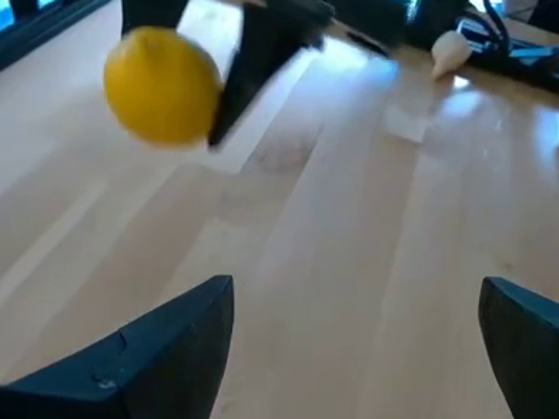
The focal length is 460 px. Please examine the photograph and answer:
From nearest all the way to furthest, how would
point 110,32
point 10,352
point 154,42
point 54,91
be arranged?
point 154,42 < point 10,352 < point 54,91 < point 110,32

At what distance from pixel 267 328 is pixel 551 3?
30.70 inches

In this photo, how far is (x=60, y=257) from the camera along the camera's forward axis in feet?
1.040

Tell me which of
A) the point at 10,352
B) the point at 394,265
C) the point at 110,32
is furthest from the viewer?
the point at 110,32

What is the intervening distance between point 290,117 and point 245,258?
0.170 metres

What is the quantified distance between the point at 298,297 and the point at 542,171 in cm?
29.2

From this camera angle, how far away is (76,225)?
33.5cm

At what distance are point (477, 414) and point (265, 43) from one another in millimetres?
247

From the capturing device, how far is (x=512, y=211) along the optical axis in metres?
0.395

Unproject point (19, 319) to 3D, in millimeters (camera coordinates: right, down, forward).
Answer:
(-155, 66, 286)

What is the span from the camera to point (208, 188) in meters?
0.372

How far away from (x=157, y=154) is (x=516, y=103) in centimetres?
40.0

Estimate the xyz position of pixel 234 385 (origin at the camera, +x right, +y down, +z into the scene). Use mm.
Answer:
(-26, 104, 272)

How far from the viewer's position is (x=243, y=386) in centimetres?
27.2

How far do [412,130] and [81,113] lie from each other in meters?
0.306

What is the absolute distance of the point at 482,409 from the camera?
27.6 centimetres

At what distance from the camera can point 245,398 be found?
0.268m

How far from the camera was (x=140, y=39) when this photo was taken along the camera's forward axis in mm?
209

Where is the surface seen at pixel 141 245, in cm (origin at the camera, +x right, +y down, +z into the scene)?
(-9.5, 2.6, 33.0)

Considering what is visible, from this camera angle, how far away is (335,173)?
1.316 ft

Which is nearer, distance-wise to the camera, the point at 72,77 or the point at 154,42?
the point at 154,42

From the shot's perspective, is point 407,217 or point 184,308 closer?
point 184,308

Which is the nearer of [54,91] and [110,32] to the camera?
[54,91]
